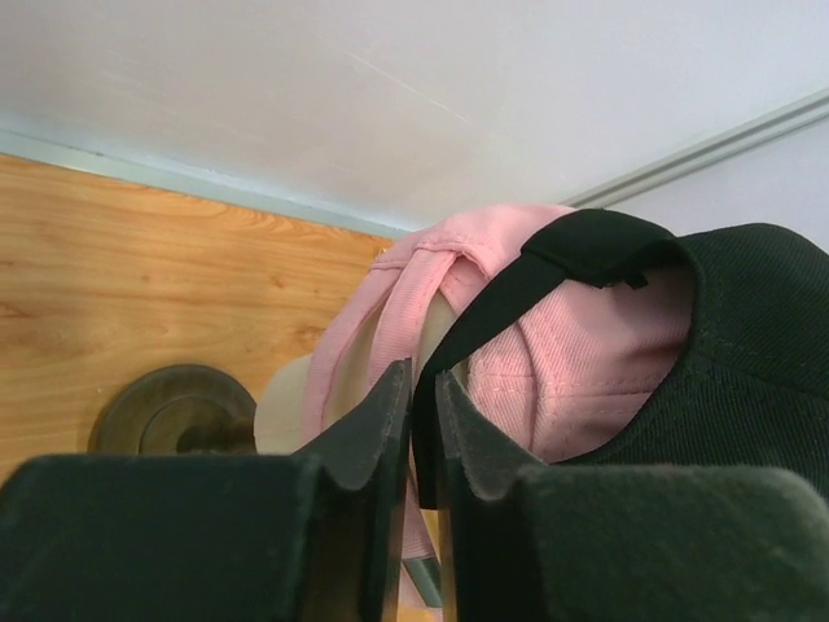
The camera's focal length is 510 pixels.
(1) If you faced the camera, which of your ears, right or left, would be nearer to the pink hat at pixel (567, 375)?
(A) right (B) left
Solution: (B)
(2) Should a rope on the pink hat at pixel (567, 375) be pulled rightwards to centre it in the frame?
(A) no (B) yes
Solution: (A)
